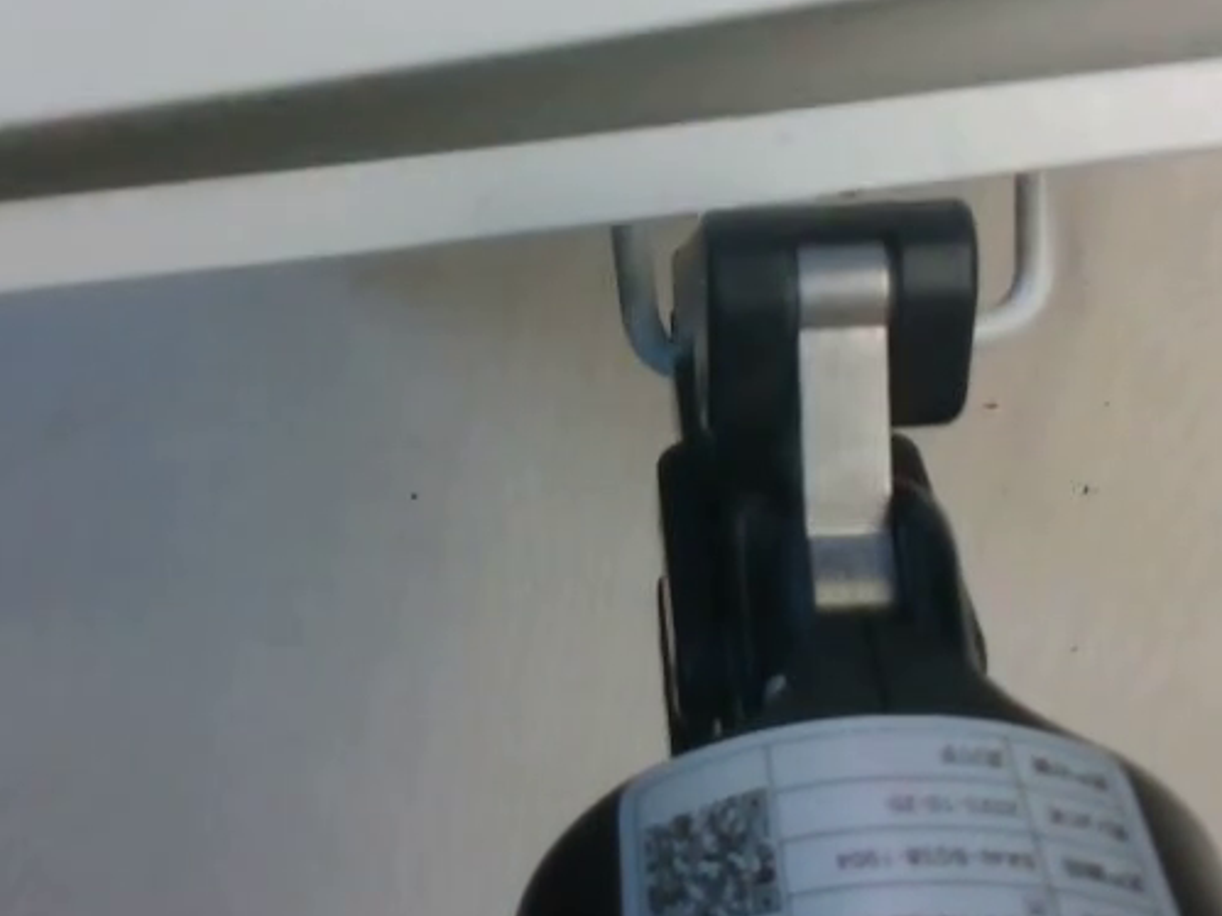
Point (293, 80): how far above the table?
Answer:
347 millimeters.
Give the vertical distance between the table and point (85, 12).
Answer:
349 millimeters.
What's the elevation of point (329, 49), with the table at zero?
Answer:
348 millimeters.
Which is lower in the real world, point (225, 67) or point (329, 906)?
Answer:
Point (329, 906).
